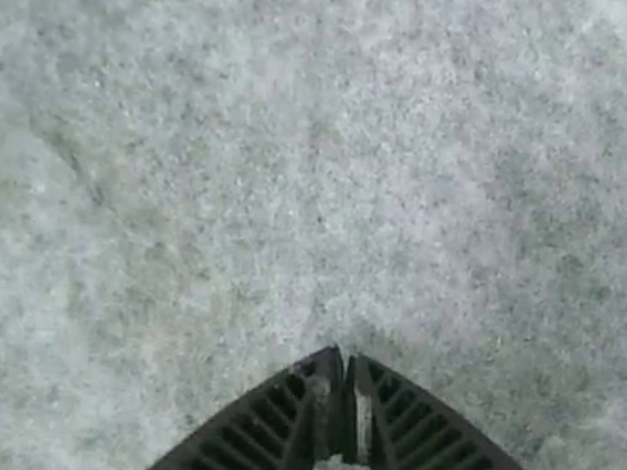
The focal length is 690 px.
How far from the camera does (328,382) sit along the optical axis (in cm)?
12.0

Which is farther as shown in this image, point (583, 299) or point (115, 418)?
point (583, 299)

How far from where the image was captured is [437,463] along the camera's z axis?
0.319ft

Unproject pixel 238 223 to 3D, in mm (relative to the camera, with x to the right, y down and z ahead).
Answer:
(-15, -2, 145)

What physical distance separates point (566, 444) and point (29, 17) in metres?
0.145

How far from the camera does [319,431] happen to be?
0.382 ft

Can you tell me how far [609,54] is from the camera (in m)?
0.171

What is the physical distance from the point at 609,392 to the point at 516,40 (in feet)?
0.290

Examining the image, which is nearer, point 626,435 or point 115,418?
point 115,418

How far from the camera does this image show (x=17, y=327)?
0.438 feet

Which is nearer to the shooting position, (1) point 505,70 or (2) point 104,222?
(2) point 104,222

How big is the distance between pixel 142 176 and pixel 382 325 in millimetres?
58

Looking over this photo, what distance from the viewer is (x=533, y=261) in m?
0.159

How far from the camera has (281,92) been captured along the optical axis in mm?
152

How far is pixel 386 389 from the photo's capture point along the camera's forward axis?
0.399 ft

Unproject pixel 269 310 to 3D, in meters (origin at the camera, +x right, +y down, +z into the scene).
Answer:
(-0.009, 0.016, 0.144)

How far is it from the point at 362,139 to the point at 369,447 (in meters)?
0.069

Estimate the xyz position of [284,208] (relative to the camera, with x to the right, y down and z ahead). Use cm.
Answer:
(-0.6, -0.6, 14.8)

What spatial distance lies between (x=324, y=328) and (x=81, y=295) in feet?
0.155

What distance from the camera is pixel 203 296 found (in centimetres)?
14.1

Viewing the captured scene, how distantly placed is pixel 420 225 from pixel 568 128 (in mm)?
47
